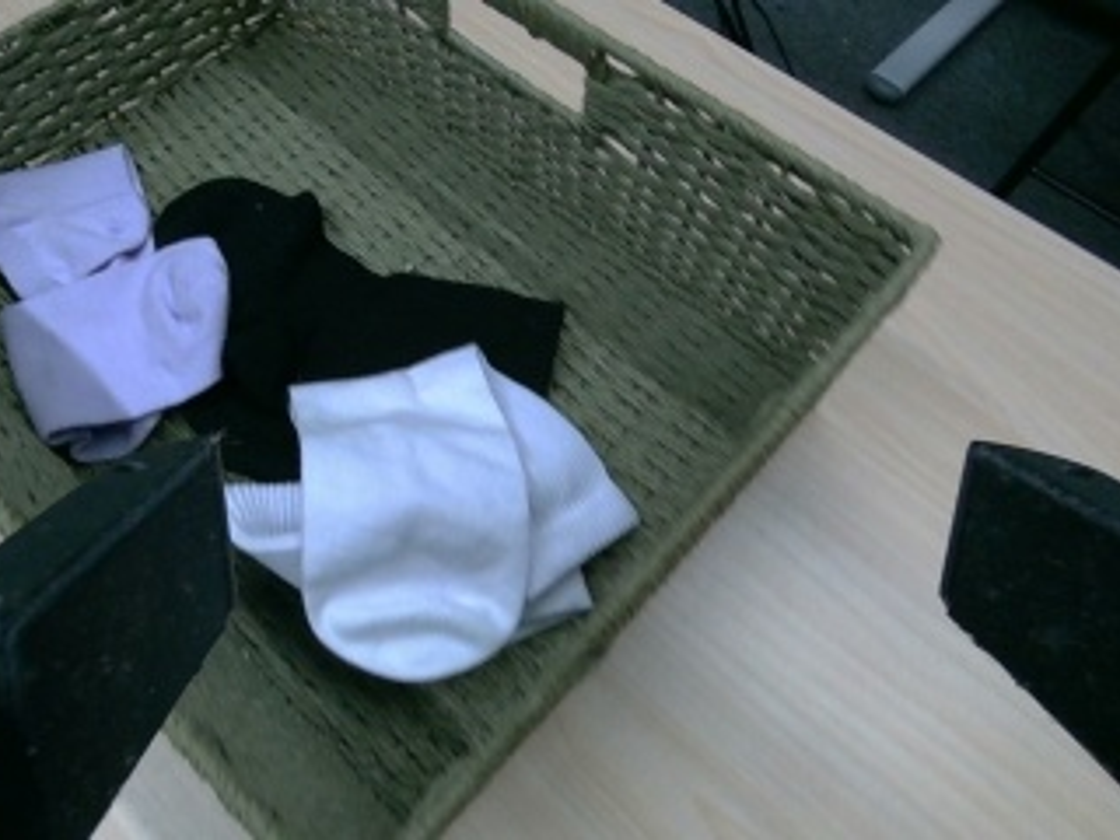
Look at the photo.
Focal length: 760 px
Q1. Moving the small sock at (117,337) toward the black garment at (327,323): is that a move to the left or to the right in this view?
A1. right

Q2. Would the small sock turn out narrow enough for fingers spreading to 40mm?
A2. nope

